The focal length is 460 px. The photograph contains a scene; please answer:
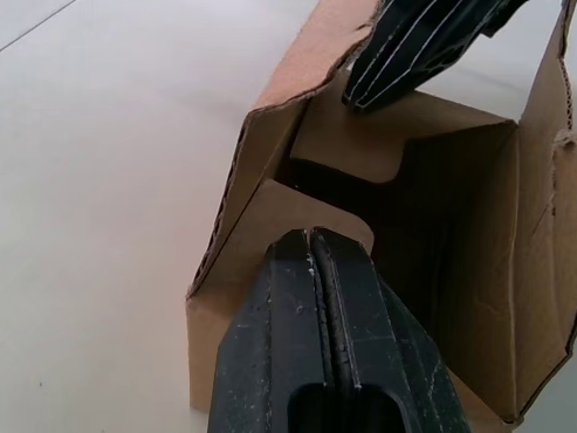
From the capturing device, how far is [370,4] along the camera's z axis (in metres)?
0.087

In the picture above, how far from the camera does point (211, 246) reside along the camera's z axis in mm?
93

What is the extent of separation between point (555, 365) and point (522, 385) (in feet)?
0.036

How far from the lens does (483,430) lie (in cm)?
8.5

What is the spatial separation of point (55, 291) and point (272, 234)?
100 millimetres

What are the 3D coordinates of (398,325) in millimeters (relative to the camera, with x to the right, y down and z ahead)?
(16, 16, 68)

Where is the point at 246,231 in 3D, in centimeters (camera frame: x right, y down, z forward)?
(-0.9, 0.3, 10.2)

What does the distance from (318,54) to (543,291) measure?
0.056 meters

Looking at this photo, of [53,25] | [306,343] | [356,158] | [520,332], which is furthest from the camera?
[53,25]

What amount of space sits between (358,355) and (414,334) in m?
0.012

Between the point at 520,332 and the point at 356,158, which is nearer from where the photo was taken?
the point at 520,332

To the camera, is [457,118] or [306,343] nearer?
[306,343]

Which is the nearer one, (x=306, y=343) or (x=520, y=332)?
(x=306, y=343)

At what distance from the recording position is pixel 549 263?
0.257 ft

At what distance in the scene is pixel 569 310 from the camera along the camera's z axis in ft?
0.228

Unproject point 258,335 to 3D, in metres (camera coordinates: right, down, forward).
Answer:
(-0.004, 0.016, 0.064)

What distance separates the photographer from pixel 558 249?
0.247ft

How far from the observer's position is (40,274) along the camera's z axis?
16.3 cm

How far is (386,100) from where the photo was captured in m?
0.137

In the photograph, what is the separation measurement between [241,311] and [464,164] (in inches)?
3.87

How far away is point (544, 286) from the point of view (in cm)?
7.8

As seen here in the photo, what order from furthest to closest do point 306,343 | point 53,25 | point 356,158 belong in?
point 53,25 > point 356,158 > point 306,343

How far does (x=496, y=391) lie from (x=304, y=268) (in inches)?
1.81
